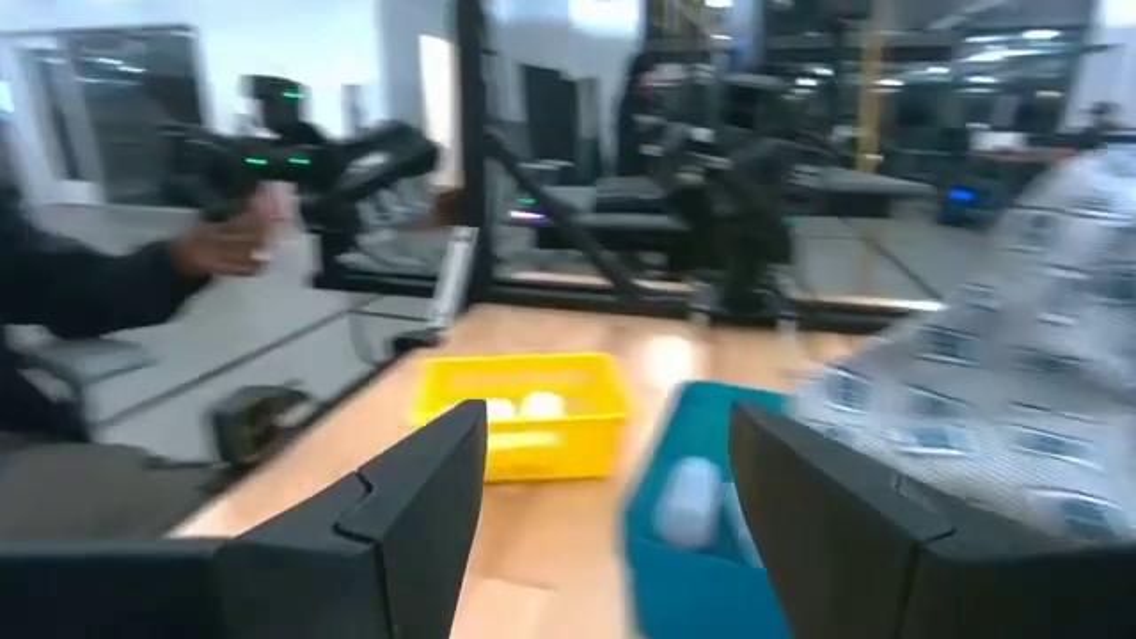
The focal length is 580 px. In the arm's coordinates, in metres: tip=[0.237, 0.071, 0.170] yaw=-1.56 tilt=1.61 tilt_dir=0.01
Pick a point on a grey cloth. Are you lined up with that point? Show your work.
Grey cloth: pixel (984, 398)
Where the gripper would land if lowered vertically: below the image
Offset right in the image: about 0.132 m
Offset up in the image: about 0.079 m
Image right, in the arm's axes = (cos(yaw), sin(yaw)) = (cos(-1.56), sin(-1.56)) = (0.011, -1.000)
Image up, in the arm's axes = (-sin(yaw), cos(yaw)) = (1.000, 0.011)
Move = offset right * image right + offset up * image up = 0.132 * (0.011, -1.000) + 0.079 * (1.000, 0.011) = (0.080, -0.131) m
Goal = tip + move = (0.237, 0.071) + (0.080, -0.131) = (0.317, -0.060) m
Distance to move = sqrt(0.080^2 + (-0.131)^2) = 0.153 m
Lined up (within 0.02 m)? 0.153 >= 0.02, so no
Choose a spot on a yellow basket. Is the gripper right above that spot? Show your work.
Yellow basket: pixel (561, 446)
Where the gripper would land if lowered vertically: below the image
Offset right in the image: about -0.009 m
Offset up in the image: about 0.260 m
Image right, in the arm's axes = (cos(yaw), sin(yaw)) = (cos(-1.56), sin(-1.56)) = (0.011, -1.000)
Image up, in the arm's axes = (-sin(yaw), cos(yaw)) = (1.000, 0.011)
Move = offset right * image right + offset up * image up = -0.009 * (0.011, -1.000) + 0.260 * (1.000, 0.011) = (0.260, 0.012) m
Goal = tip + move = (0.237, 0.071) + (0.260, 0.012) = (0.497, 0.083) m
Distance to move = sqrt(0.260^2 + 0.012^2) = 0.260 m
Lined up (within 0.02 m)? 0.260 >= 0.02, so no
